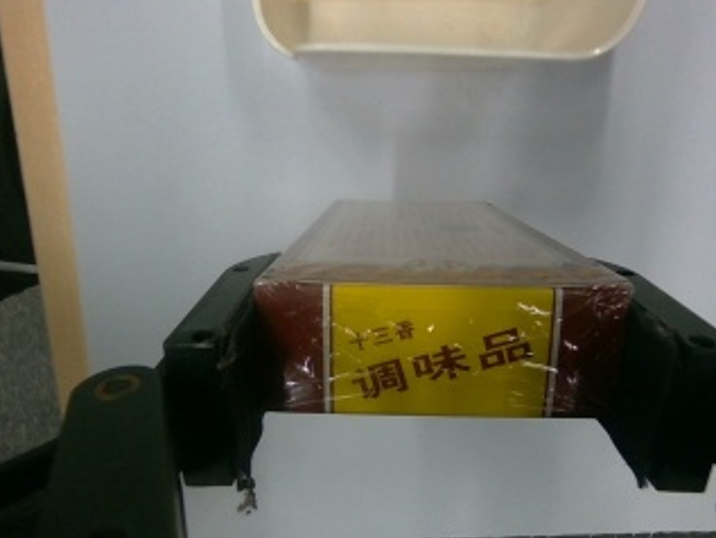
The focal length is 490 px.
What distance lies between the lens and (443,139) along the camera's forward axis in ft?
0.87

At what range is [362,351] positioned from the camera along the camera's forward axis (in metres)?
0.08

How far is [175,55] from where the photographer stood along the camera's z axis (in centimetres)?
25.6

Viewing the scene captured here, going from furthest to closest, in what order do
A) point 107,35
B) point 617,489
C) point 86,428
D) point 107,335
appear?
point 617,489 > point 107,335 > point 107,35 > point 86,428

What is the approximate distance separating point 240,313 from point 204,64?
0.724ft

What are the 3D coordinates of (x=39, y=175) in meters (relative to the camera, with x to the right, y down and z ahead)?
(-0.174, -0.051, 0.274)

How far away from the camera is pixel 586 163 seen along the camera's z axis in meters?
0.27

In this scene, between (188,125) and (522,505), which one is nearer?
(188,125)

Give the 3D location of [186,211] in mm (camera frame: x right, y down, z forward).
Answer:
(-95, -32, 276)

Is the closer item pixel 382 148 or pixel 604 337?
pixel 604 337

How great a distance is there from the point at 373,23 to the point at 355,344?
220mm

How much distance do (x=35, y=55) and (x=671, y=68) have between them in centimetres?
33.6

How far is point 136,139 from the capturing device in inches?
10.51

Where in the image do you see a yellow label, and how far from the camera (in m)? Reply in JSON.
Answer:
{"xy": [441, 337], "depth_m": 0.078}

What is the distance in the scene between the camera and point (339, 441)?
1.027 feet

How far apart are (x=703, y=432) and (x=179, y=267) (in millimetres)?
265

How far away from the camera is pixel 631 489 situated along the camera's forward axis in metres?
0.32

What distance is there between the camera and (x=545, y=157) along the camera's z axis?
0.879ft
